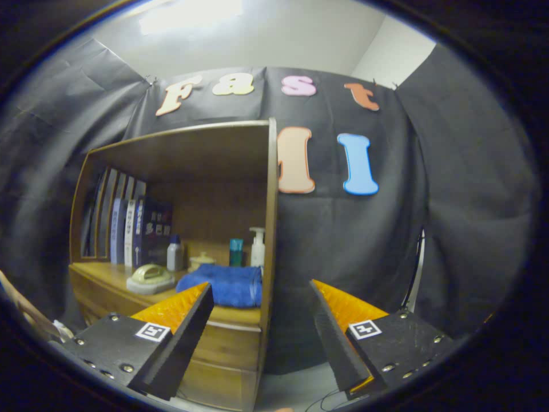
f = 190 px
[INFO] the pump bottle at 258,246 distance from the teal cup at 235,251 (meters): 0.07
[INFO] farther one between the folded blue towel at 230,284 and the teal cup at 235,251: teal cup
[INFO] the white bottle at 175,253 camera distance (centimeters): 52
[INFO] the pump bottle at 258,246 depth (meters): 0.52
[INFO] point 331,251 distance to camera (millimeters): 646
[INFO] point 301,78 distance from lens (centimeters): 85
